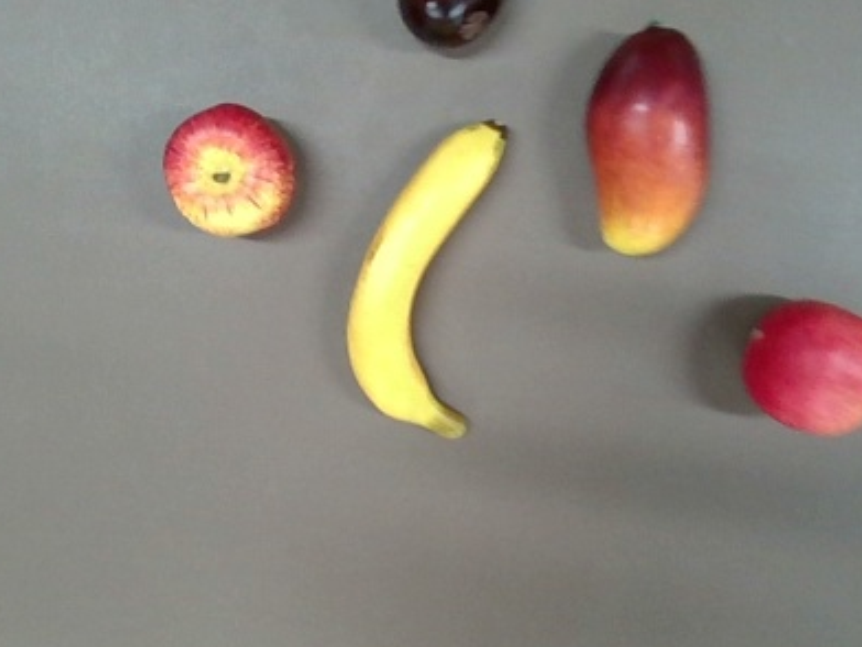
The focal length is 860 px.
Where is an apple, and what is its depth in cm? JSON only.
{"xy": [229, 163], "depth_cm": 46.2}
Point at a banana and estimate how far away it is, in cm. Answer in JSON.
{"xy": [429, 207], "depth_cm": 48.5}
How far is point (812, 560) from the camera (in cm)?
56.2
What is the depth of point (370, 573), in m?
0.583
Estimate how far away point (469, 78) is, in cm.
50.4
